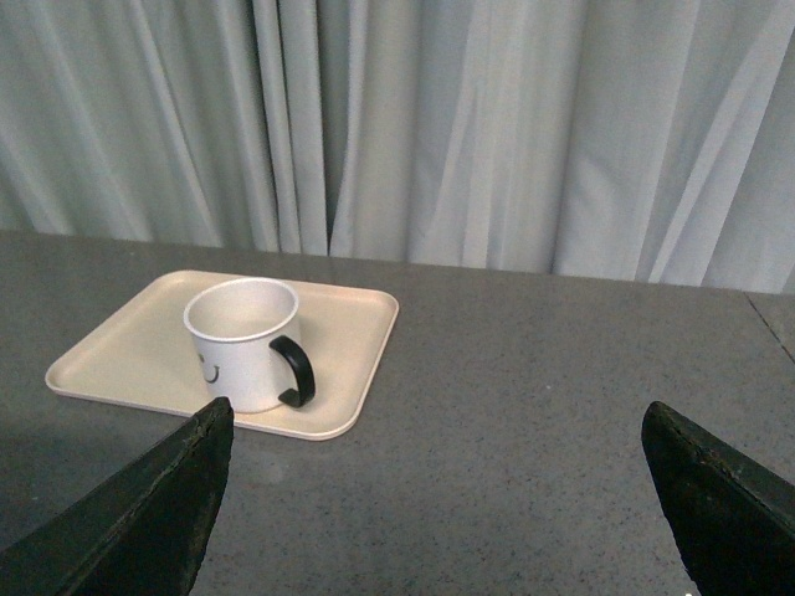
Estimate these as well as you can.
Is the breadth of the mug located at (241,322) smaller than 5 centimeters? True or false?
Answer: False.
